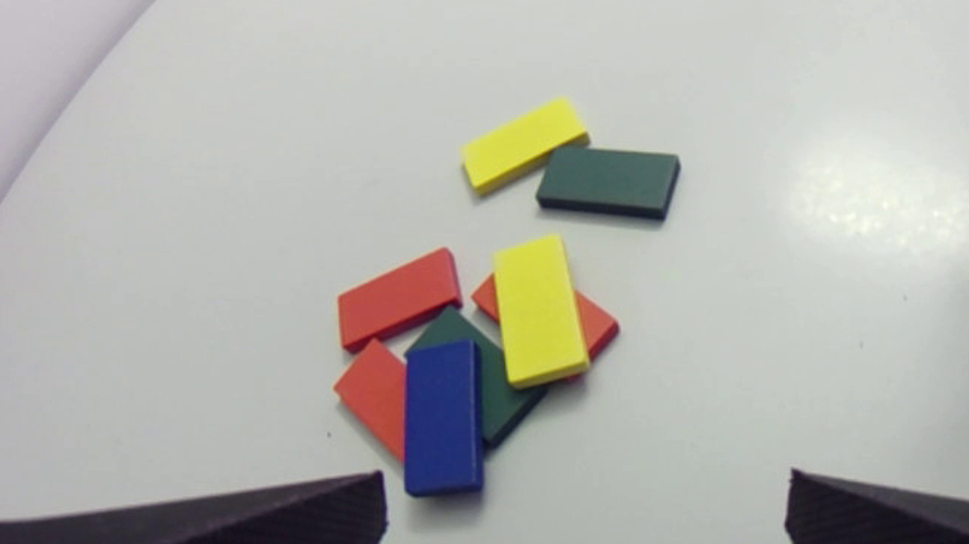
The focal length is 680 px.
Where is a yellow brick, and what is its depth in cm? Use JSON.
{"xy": [523, 140], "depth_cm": 22.3}
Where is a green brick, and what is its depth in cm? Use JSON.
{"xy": [607, 183], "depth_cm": 20.4}
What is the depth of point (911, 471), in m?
0.145
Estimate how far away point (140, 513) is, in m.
0.064
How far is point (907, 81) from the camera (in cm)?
19.8
